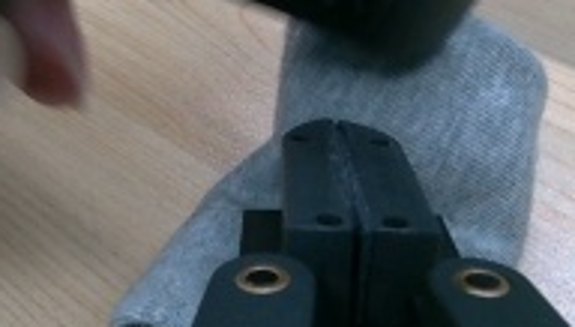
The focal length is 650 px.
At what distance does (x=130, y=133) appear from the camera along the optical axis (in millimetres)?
158

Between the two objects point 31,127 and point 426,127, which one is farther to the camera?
point 31,127

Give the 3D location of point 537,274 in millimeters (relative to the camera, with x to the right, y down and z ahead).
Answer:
(44, 19, 114)

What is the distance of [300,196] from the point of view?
0.08 meters

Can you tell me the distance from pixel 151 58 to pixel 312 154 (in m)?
0.10

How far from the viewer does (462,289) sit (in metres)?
0.07

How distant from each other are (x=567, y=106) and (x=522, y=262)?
0.05 meters

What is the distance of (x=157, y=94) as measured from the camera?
16.5cm

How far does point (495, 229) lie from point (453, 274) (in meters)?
0.04

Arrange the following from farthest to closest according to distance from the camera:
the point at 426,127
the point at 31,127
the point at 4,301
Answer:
1. the point at 31,127
2. the point at 4,301
3. the point at 426,127

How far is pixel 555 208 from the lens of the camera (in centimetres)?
12.8

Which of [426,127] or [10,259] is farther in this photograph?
[10,259]

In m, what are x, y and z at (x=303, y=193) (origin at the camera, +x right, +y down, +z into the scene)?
(0.002, 0.004, 0.081)

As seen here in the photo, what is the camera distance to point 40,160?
15.7 cm

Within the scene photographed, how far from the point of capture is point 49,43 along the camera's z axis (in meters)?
0.10

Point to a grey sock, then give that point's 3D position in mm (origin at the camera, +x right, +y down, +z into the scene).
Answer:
[456, 136], at (25, -4, 97)

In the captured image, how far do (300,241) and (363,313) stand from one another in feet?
0.04

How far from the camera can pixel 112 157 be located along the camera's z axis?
0.15 meters
